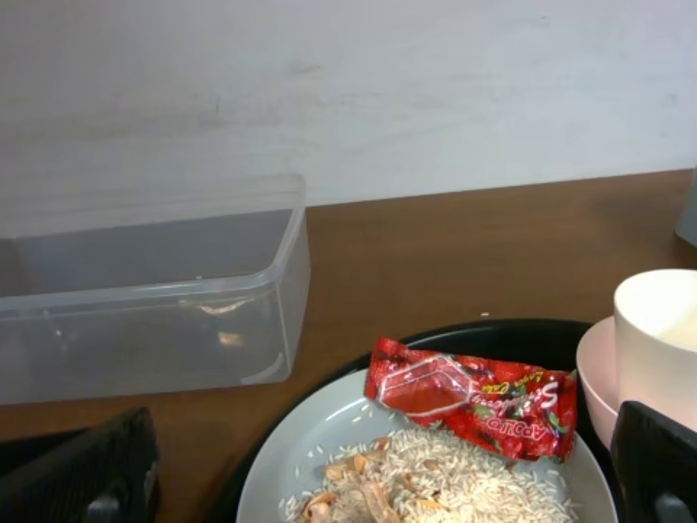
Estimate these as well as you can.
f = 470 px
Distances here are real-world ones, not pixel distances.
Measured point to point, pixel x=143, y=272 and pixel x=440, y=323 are 0.309m apart.
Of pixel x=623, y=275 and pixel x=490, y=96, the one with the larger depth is pixel x=490, y=96.
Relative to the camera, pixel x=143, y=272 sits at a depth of 0.499m.
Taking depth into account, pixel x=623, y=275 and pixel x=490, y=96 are 0.272m apart.
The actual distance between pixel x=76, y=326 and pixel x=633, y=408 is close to 0.320m.
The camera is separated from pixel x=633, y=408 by 0.085m.
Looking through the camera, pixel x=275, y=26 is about 0.527m away.
